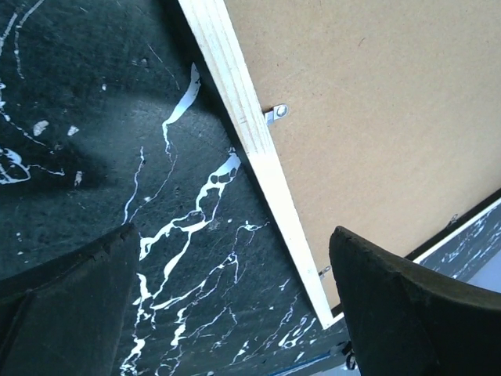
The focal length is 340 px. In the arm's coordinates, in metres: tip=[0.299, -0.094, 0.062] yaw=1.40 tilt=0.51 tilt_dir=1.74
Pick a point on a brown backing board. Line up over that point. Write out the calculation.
Brown backing board: at (419, 82)
Going straight down, the gripper lands at: (193, 172)
Gap right in the image ≈ 0.146 m
Gap up in the image ≈ 0.027 m
Image right, in the arm's axes = (cos(yaw), sin(yaw)) = (cos(1.40), sin(1.40)) = (0.170, 0.985)
Image up, in the arm's axes = (-sin(yaw), cos(yaw)) = (-0.985, 0.170)
Move = gap right × image right + gap up × image up = 0.146 × (0.170, 0.985) + 0.027 × (-0.985, 0.170) = (-0.002, 0.148) m
Target = tip + move = (0.299, -0.094) + (-0.002, 0.148) = (0.297, 0.054) m
Length of the move = √((-0.002)² + 0.148²) = 0.148 m
Lined up to begin with (within 0.02 m)? 0.148 ≥ 0.02, so no
